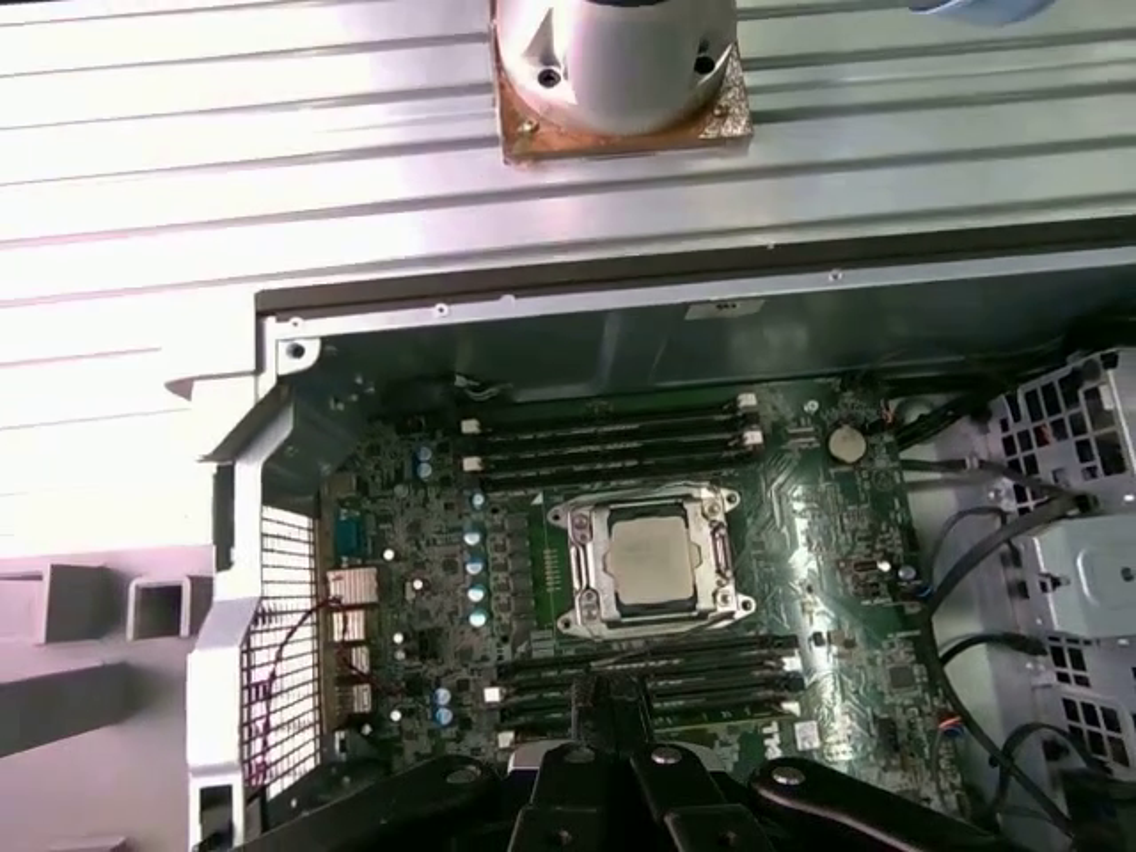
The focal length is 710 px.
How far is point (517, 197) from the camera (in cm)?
43.6
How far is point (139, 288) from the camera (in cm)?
42.0
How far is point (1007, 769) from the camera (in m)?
0.340
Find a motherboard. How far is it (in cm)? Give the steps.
Position in the image: (707, 542)
Edge pixels: (326, 613), (926, 594)
Apparent span = sqrt((926 - 326)**2 + (613 - 594)**2) = 600 px
Real span ~ 30.2 cm
Depth = focal length * real span / apparent span = 710 * 30.2 / 600 = 35.7 cm
